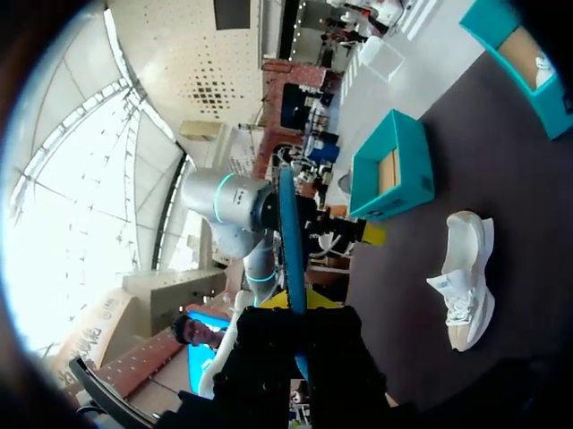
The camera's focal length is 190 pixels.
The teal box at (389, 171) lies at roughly 73 cm from the camera.
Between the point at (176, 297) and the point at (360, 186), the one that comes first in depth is the point at (360, 186).
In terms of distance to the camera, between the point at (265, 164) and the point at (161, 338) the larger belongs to the point at (265, 164).
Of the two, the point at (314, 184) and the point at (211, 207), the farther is the point at (314, 184).
